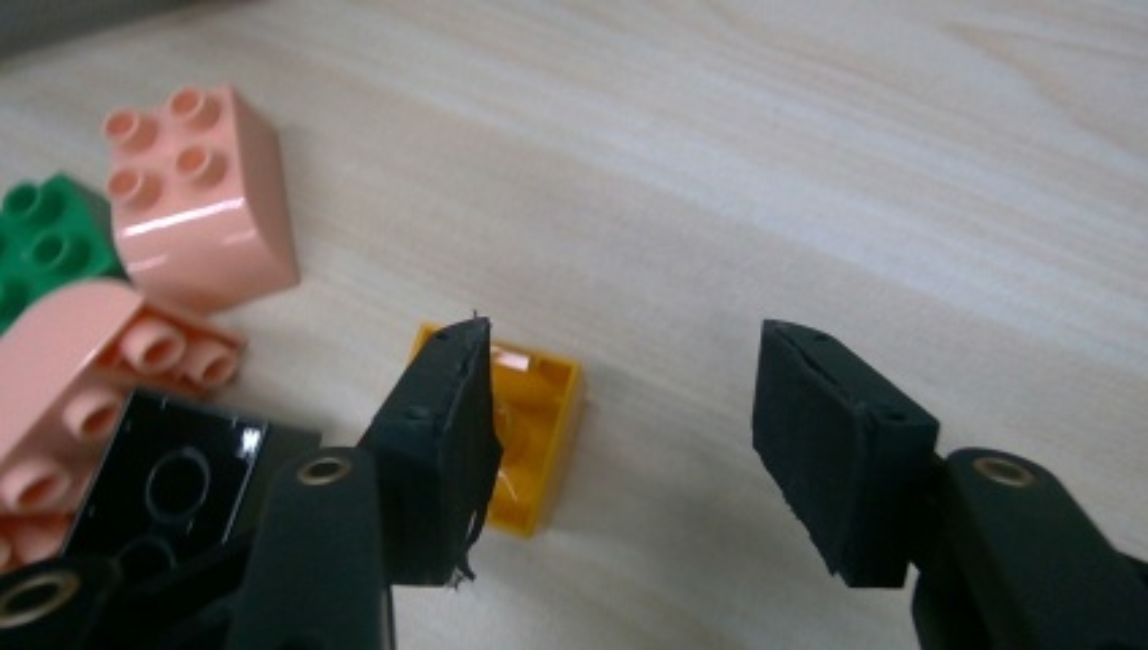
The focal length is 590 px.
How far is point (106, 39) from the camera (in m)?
0.175
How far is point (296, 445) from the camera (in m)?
0.110
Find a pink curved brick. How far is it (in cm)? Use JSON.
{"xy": [60, 366], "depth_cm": 11.0}
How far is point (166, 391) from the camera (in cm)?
12.7
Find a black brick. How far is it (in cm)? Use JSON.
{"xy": [174, 488], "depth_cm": 11.0}
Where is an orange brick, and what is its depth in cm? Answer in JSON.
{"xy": [534, 437], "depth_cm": 10.6}
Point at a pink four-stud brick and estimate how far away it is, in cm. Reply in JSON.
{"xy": [204, 199], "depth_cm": 13.1}
